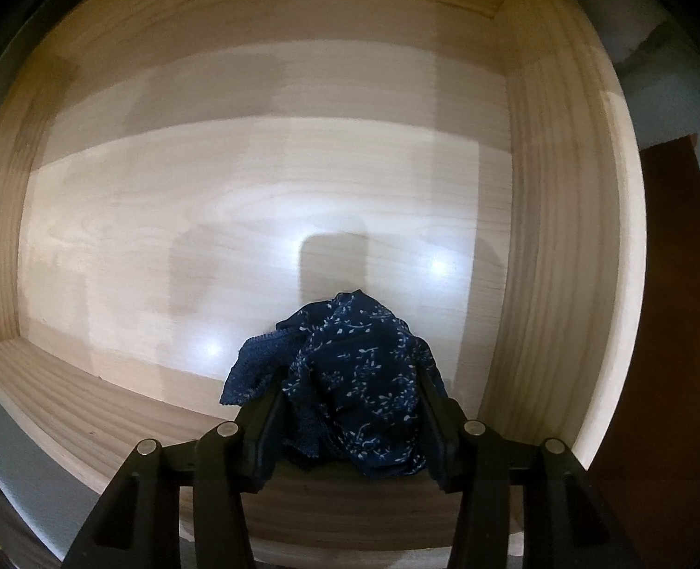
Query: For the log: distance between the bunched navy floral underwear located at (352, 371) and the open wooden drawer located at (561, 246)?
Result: About 9.1 cm apart.
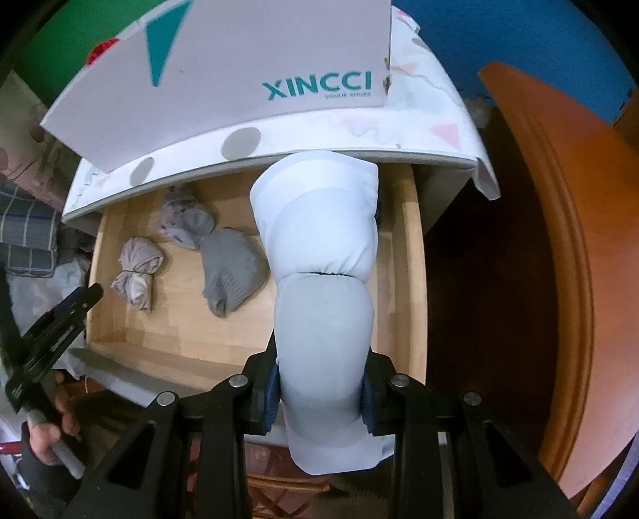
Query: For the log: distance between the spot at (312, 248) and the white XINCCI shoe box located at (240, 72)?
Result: About 12.4 cm apart.
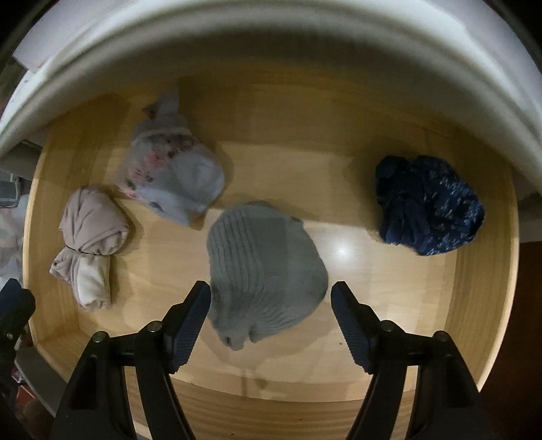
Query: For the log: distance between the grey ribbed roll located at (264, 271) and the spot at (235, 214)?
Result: About 3.8 cm apart.
